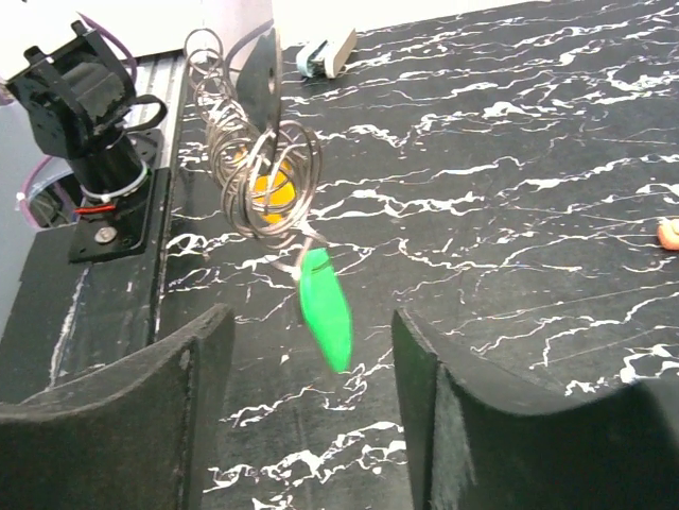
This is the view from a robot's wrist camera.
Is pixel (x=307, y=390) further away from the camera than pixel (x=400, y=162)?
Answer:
no
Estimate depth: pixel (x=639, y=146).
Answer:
43.4 centimetres
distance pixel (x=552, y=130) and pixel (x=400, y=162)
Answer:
15.9 centimetres
